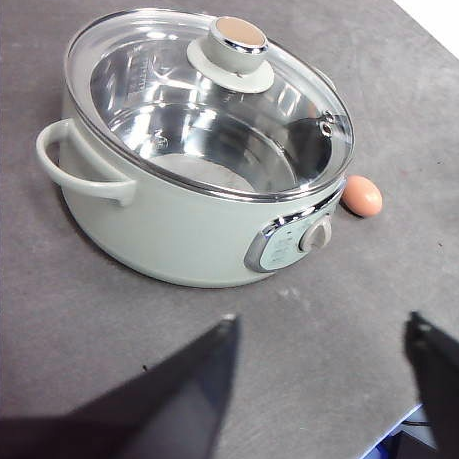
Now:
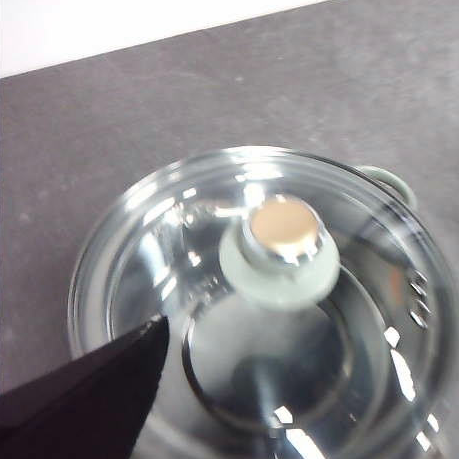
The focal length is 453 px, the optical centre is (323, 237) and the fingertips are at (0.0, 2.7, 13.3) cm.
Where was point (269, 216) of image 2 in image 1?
[229, 24]
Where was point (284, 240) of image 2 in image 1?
[237, 40]
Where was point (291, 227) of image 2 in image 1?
[244, 37]
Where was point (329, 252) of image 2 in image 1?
[266, 70]
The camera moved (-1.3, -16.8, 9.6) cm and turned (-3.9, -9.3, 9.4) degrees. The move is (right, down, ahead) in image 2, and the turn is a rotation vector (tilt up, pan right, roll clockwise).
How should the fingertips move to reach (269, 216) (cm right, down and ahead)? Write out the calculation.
In image 1: (229, 24)
Lens distortion: small
With the camera's turn undone = (229, 24) rotated by (3.9, 9.3, -9.4) degrees = (266, 4)
Shift in y = 4 − 216 = -212 px
Pixels from centre = 4 − 237 = -233 px
Depth = (focal length × move down − pixels from centre × move ahead) / shift = (453 × (-16.8) − (-233) × 9.6) / (-212) = (-7610.4 − (-2236.8)) / (-212) = -5373.6 / (-212) = 25.3 cm
Right of the camera = (x − centre x) × depth / focal length = (269 − 323) × 25.3 / 453 = -3.0 cm
Down from the camera = (y − centre y) × depth / focal length = (216 − 237) × 25.3 / 453 = -1.2 cm
From the fingertips = (right, down, depth) − fingertips = (-3.0, -1.2, 25.3) − (0.0, 2.7, 13.3) = (-3.0, -3.9, 12.0) cm
If I closed now, would that point be between the fingertips? no
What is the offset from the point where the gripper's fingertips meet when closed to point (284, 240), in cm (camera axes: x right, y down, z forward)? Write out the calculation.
In image 1: (237, 40)
Lens distortion: small
With the camera's turn undone = (237, 40) rotated by (3.9, 9.3, -9.4) degrees = (276, 18)
Shift in y = 18 − 240 = -222 px
Pixels from centre = 18 − 237 = -219 px
Depth = (focal length × move down − pixels from centre × move ahead) / shift = (453 × (-16.8) − (-219) × 9.6) / (-222) = (-7610.4 − (-2102.4)) / (-222) = -5508 / (-222) = 24.8 cm
Right of the camera = (x − centre x) × depth / focal length = (284 − 323) × 24.8 / 453 = -2.1 cm
Down from the camera = (y − centre y) × depth / focal length = (240 − 237) × 24.8 / 453 = 0.2 cm
From the fingertips = (right, down, depth) − fingertips = (-2.1, 0.2, 24.8) − (0.0, 2.7, 13.3) = (-2.1, -2.5, 11.5) cm
If I closed now, would that point be between the fingertips? no
